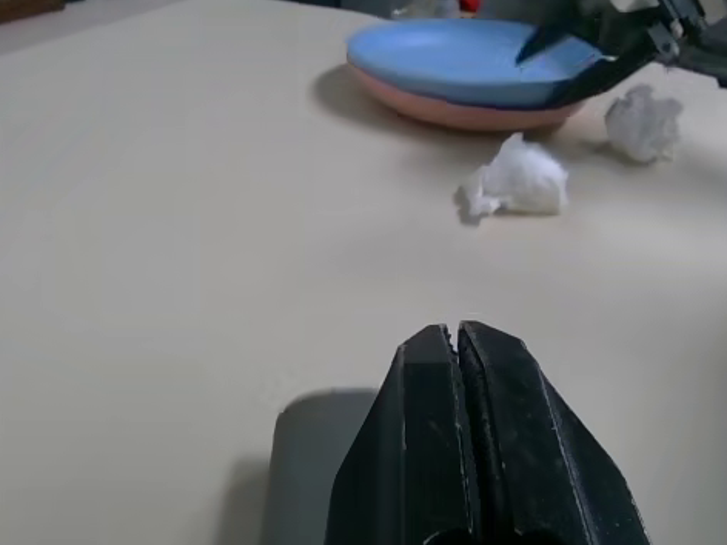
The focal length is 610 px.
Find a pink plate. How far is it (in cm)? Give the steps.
Location: (444, 113)
Opposite edges: (369, 91), (562, 123)
Span in the image = √((562 − 369)² + (123 − 91)²) = 196 px
True span ≈ 13.8 cm
Distance from the camera = focal length × true span / span in the image = 610 × 13.8 / 196 = 42.9 cm
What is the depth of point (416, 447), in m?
0.065
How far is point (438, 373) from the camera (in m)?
0.076
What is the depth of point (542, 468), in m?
0.063
